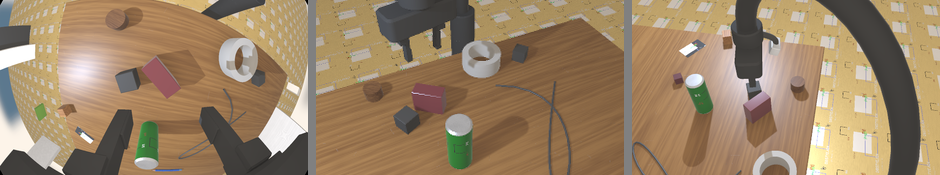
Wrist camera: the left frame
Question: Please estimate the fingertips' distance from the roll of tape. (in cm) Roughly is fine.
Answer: ~21 cm

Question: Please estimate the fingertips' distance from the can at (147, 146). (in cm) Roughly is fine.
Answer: ~17 cm

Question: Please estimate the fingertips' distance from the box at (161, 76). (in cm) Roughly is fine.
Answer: ~11 cm

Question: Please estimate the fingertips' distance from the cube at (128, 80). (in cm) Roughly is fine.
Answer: ~15 cm

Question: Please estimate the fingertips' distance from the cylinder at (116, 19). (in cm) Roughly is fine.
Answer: ~21 cm

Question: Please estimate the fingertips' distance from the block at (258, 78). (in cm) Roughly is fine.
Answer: ~33 cm

